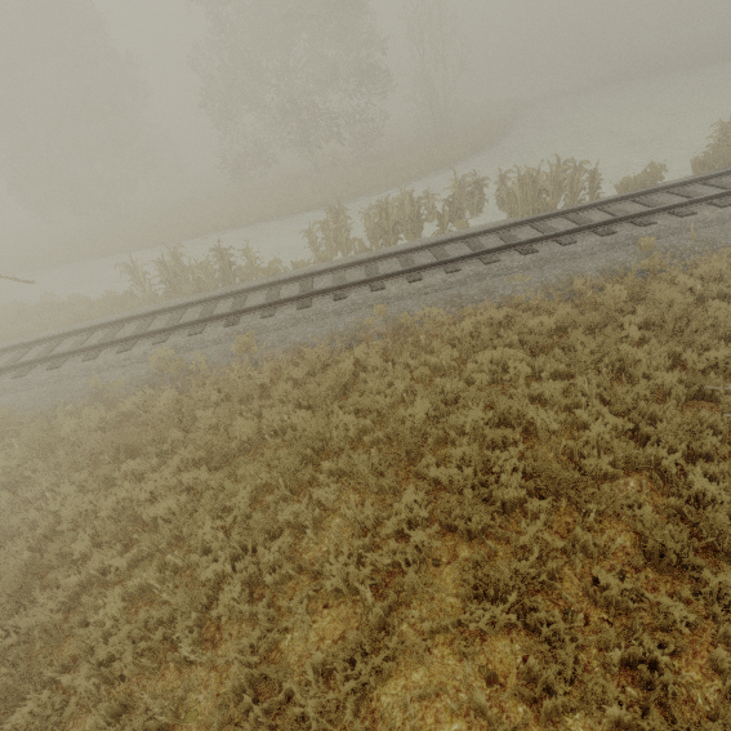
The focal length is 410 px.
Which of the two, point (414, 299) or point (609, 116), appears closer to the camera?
point (414, 299)

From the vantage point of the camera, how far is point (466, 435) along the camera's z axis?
21.0 feet

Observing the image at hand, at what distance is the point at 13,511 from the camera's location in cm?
734

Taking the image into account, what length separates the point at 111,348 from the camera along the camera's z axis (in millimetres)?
11448

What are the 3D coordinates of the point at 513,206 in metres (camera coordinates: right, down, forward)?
(5.09, -5.41, 14.36)

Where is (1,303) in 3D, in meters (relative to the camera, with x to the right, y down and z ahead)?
(-19.02, -3.20, 21.91)

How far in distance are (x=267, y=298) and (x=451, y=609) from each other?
30.9ft

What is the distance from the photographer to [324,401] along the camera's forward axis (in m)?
7.93

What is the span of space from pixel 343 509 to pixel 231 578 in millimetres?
1720

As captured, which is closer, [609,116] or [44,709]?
[44,709]

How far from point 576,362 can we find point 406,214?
10.3 m

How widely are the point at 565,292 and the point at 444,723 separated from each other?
27.5ft

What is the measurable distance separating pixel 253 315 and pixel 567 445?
8351mm

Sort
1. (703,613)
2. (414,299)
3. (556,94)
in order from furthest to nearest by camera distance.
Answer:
(556,94) → (414,299) → (703,613)

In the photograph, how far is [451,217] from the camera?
15969 mm

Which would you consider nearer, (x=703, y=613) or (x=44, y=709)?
(x=703, y=613)

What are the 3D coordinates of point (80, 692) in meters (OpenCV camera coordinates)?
(-3.35, 3.85, 4.71)

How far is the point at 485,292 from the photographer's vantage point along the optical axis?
31.9 feet

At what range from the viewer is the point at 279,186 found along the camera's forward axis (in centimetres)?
3070

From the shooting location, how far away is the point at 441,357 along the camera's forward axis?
8.20m

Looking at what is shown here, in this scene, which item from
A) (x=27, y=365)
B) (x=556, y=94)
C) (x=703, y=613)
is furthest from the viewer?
(x=556, y=94)
